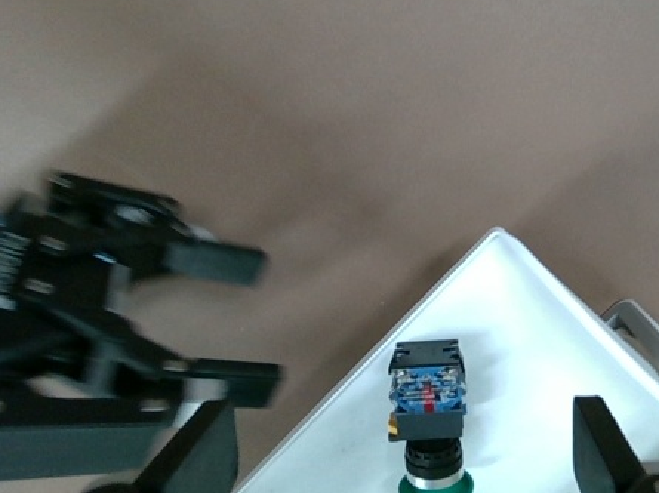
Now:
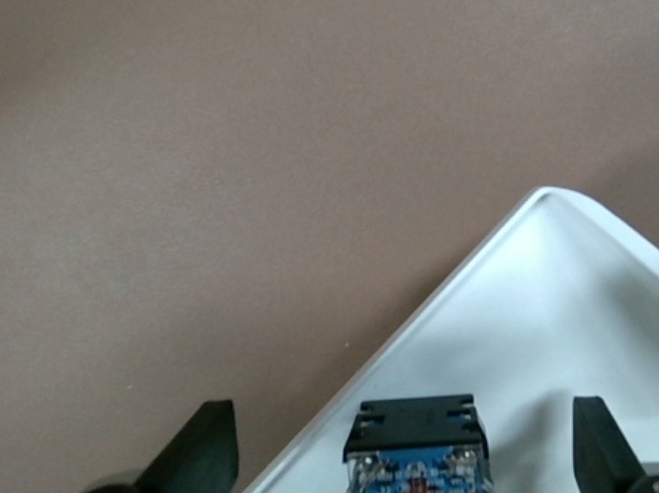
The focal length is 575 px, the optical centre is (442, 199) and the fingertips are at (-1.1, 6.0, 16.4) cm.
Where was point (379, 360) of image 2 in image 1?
[404, 324]
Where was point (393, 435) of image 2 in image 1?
[414, 360]
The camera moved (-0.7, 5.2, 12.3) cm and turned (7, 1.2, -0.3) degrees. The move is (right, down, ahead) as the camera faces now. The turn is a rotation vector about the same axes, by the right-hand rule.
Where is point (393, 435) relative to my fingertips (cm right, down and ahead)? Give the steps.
Same point in image 1: (414, 360)
Lens distortion: small
With the camera's turn undone = (414, 360) rotated by (-7, -1.2, 0.3) degrees = (399, 439)
Parallax in x = 399 − 393 = 6 px, too small to triangulate
Depth by eye ≈ 14.3 cm
Right of the camera = (x − centre x) × depth / focal length = (393 − 442) × 14.3 / 575 = -1.2 cm
Down from the camera = (y − centre y) × depth / focal length = (435 − 199) × 14.3 / 575 = 5.9 cm
Offset = (right, down, depth) − fingertips = (-1.2, 5.9, 14.3) − (-1.1, 6.0, 16.4) = (-0.1, -0.1, -2.1) cm
Is that point where the fingertips would close? yes
